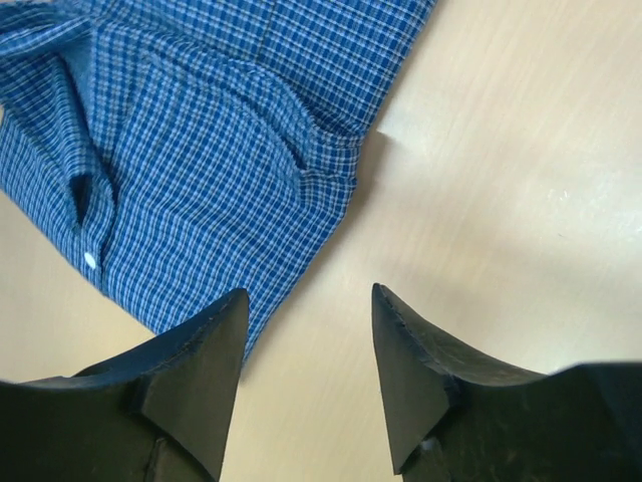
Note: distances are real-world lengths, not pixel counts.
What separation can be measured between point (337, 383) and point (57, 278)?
0.933ft

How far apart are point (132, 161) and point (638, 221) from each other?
0.920 feet

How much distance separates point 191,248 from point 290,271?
2.73 inches

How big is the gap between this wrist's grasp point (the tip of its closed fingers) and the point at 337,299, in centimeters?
10.4

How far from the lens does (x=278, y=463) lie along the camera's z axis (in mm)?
293

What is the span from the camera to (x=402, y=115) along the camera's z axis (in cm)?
21.6

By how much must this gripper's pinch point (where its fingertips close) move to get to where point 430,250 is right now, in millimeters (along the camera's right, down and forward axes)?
(67, -15, 73)

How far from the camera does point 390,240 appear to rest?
0.751 feet

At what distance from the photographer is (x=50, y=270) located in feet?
1.217

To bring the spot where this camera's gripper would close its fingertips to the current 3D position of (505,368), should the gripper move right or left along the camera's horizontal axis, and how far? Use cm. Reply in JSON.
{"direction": "right", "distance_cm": 4.1}

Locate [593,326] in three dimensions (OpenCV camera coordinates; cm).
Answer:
(13.9, 4.3, 19.8)

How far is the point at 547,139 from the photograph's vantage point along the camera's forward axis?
0.192 m

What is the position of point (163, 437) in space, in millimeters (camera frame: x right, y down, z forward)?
(-28, 35, 70)

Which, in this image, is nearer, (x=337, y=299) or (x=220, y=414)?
(x=220, y=414)

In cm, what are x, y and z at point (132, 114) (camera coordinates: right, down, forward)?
(-11.5, -7.8, 24.3)

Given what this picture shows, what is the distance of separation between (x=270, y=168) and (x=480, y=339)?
0.499 feet

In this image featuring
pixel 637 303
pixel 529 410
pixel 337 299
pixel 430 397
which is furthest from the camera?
pixel 337 299

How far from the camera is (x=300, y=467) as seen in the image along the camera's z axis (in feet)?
0.937

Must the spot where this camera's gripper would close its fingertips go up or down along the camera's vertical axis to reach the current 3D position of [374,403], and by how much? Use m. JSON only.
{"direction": "down", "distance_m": 0.083}

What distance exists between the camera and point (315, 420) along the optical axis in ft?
0.891

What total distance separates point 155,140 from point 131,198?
0.043 meters

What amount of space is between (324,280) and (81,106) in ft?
0.636

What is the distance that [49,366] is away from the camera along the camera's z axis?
39.5 cm

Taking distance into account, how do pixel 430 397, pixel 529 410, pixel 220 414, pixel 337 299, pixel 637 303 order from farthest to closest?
pixel 337 299 > pixel 637 303 > pixel 220 414 > pixel 430 397 > pixel 529 410

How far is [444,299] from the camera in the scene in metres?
0.225

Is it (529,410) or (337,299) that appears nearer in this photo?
(529,410)

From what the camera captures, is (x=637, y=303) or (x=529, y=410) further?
(x=637, y=303)
